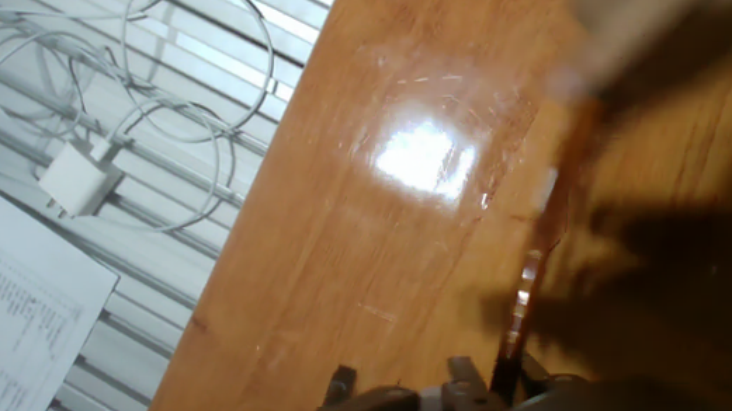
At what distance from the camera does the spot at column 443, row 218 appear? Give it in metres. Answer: 0.457 m
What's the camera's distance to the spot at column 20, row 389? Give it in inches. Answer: 21.1 in
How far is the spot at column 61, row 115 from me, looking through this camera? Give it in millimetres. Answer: 513 mm
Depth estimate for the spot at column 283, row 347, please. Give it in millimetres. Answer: 486 mm
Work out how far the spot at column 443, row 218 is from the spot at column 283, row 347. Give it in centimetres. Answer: 15.8 cm
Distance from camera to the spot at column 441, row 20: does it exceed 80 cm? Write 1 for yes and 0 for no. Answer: 0
